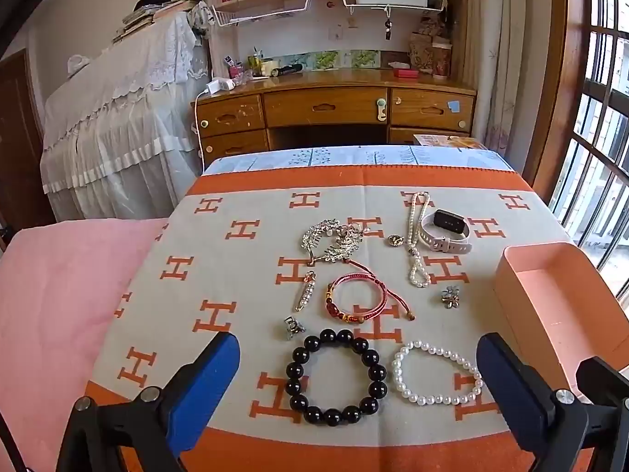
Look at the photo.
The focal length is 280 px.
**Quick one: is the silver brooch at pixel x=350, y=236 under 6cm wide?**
Nope.

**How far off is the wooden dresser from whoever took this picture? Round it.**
99cm.

